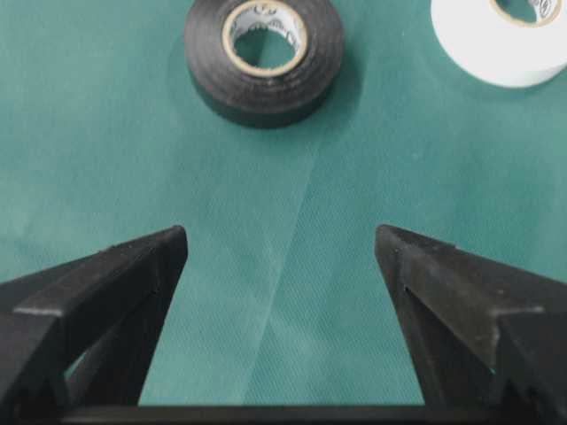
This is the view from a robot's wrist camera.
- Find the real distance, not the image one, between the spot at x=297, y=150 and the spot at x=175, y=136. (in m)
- around 0.054 m
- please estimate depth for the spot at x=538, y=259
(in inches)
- around 9.9 in
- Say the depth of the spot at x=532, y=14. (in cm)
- around 27.5 cm
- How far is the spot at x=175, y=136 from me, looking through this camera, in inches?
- around 10.0 in
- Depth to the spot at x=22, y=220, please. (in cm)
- around 23.9 cm
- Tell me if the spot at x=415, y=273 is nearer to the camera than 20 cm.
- yep
